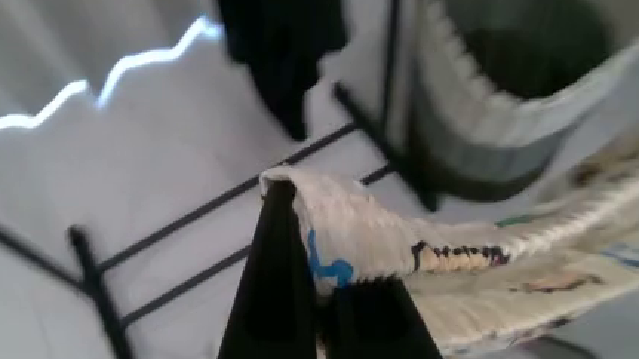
### From the camera, how far is the spot at [239, 101]?
(A) 2635 millimetres
(B) 1220 millimetres
B

### How distant is the spot at [467, 94] from the spot at [267, 137]?
(A) 389 millimetres
(B) 569 millimetres
(C) 834 millimetres
B

### What's the camera's distance to the spot at [467, 94]?
(A) 203 millimetres
(B) 709 millimetres
(C) 379 millimetres
(D) 1325 millimetres
B

